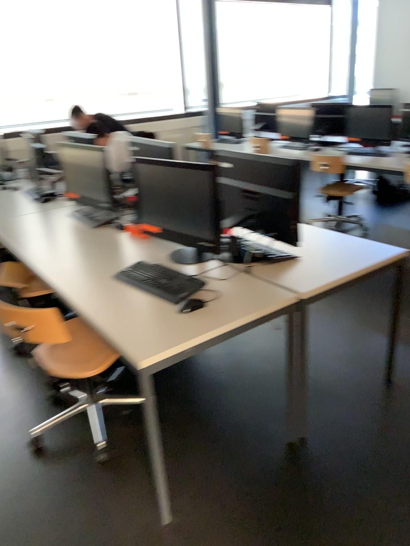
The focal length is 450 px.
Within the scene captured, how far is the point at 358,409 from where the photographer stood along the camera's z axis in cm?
219

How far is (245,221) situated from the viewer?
2.11m

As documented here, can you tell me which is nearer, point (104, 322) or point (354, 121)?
point (104, 322)

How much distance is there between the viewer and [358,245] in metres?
2.33

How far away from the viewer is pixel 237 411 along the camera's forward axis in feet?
7.33

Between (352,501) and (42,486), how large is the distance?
4.09ft

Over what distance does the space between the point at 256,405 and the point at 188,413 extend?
13.5 inches

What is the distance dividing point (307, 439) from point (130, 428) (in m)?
0.84

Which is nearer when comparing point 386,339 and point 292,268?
point 292,268

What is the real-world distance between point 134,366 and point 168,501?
0.69 meters

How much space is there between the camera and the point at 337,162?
4.35 m

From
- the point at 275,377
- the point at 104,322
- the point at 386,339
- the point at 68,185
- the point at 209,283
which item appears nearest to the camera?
the point at 104,322

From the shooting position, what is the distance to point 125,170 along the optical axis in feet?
7.44

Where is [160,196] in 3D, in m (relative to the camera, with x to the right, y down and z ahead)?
(-0.20, -0.32, 2.03)

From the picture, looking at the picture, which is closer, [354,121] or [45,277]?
[45,277]

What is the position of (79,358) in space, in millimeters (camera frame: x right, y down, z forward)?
(-564, 413, 2049)

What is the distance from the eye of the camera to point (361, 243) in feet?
7.71

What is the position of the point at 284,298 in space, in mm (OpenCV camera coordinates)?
(312, 123, 1773)

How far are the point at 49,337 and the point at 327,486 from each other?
139 cm

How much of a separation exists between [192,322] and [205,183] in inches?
23.0

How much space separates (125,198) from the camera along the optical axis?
2.25m

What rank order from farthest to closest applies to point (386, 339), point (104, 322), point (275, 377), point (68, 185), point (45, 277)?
point (68, 185)
point (386, 339)
point (275, 377)
point (45, 277)
point (104, 322)

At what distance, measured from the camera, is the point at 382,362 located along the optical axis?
2.52m
